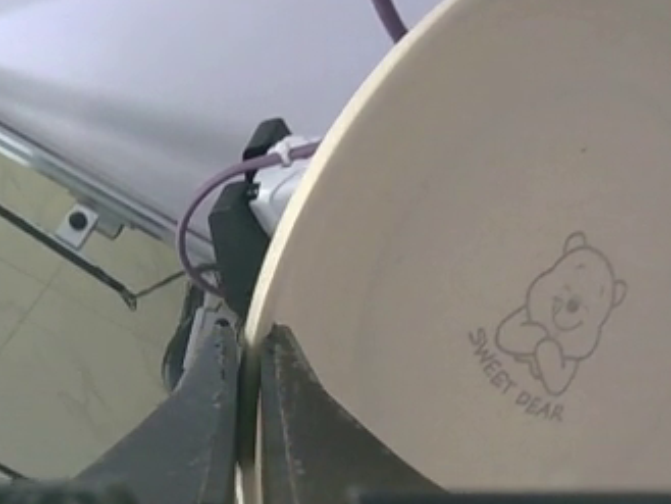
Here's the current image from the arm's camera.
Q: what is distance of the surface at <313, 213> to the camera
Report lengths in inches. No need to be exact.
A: 5
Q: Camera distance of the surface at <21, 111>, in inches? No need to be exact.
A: 38
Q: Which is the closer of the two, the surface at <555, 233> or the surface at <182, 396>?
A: surface at <182, 396>
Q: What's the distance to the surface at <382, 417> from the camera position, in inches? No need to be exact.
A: 7
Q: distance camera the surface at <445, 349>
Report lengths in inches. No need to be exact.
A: 7
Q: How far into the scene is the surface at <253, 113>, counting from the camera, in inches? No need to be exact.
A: 35
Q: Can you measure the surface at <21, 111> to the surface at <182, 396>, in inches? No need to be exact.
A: 38
